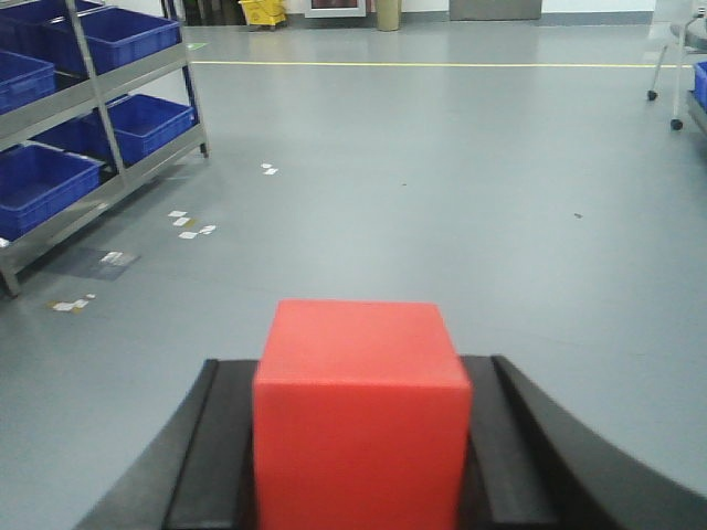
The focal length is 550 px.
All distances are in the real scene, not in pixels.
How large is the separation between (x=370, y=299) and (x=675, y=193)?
1291 millimetres

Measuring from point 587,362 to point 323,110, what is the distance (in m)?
2.323

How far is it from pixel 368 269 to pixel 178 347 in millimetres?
645

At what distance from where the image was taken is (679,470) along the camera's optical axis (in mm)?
1147

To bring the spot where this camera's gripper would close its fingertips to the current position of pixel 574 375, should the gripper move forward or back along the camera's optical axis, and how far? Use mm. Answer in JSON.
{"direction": "forward", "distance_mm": 1259}

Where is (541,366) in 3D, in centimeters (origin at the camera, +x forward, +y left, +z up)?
(141.6, -47.8, -30.7)

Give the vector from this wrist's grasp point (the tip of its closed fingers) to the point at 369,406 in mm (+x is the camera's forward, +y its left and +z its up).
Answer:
(-41, -2, 7)

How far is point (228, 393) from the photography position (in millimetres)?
95

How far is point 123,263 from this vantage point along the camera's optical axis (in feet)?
6.523

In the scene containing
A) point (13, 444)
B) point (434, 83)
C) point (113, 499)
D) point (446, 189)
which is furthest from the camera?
point (434, 83)

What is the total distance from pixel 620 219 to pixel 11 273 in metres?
2.116

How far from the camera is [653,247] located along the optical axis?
1820 millimetres

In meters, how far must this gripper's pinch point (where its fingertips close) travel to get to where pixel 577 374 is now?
1.408

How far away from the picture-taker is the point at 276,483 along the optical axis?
78 mm

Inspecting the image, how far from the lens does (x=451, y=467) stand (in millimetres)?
83

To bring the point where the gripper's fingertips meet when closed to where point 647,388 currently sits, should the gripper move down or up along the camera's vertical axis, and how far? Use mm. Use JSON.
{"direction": "down", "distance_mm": 311}

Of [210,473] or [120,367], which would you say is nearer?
[210,473]

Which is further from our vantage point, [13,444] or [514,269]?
[514,269]

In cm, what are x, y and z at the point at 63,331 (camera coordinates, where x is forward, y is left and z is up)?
(168.4, 89.0, -26.1)

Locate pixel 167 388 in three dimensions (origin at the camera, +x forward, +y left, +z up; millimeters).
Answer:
(1453, 495, -374)

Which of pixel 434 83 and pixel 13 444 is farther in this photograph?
pixel 434 83

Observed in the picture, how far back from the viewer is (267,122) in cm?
319.8

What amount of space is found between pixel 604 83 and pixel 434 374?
143.95 inches

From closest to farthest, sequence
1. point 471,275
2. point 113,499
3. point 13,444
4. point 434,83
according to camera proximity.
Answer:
point 113,499 < point 13,444 < point 471,275 < point 434,83

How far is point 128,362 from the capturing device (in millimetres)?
1545

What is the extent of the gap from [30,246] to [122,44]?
2.878ft

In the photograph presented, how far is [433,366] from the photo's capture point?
0.274 ft
